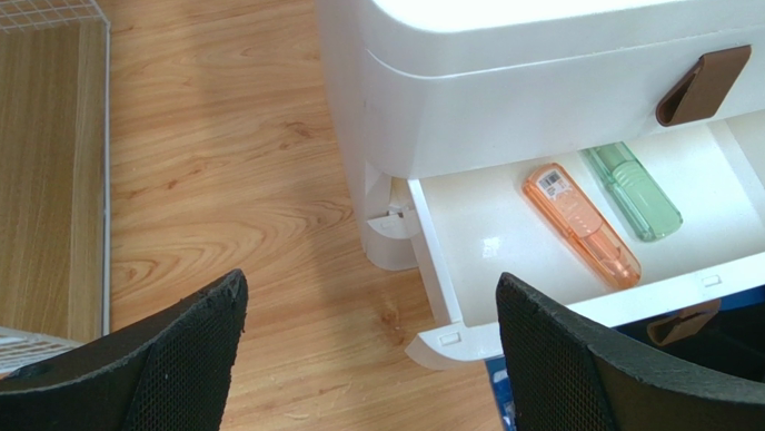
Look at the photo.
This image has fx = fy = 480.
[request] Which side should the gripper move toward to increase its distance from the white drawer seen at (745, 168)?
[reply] Left.
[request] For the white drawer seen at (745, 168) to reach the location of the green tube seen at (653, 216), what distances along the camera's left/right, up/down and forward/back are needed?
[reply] 0.075m left, 0.031m down and 0.025m back.
